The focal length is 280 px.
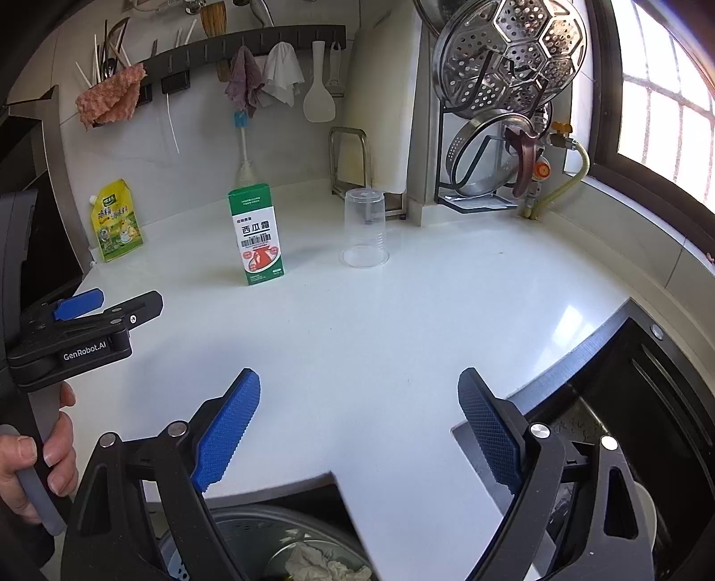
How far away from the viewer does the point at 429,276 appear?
1.149 ft

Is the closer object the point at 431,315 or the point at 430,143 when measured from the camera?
the point at 431,315

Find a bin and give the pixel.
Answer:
(277, 527)

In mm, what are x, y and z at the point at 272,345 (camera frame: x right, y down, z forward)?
(-87, 41, 265)

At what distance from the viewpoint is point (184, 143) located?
0.433 m

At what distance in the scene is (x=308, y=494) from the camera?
192 millimetres

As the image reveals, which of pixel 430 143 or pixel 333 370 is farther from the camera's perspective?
pixel 430 143

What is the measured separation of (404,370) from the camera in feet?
0.786

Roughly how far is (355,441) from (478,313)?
199 millimetres

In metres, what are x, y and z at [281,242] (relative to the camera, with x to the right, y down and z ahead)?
(-0.130, -0.105, 0.438)

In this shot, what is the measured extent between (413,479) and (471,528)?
0.194ft

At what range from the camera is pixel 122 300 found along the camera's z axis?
1.091 feet

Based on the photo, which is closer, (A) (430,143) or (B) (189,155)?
(A) (430,143)

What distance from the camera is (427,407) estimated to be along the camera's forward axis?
8.22 inches

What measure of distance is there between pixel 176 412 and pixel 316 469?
141mm

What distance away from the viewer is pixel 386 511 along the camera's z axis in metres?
0.146

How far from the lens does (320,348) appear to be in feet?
0.859

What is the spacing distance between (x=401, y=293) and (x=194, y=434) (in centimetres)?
28.1
